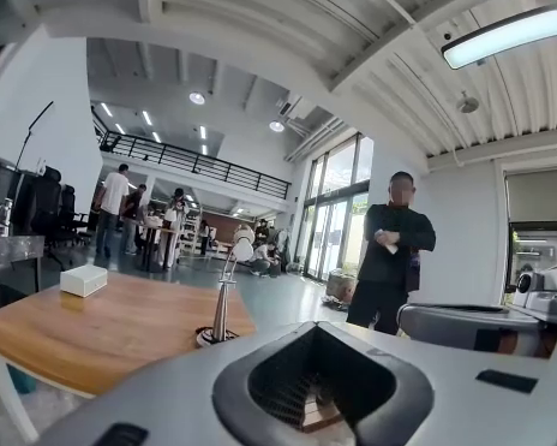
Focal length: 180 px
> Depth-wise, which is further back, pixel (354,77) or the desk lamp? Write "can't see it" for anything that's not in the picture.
pixel (354,77)
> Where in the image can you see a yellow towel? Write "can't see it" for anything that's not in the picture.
can't see it
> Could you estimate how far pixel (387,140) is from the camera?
approximately 195 cm
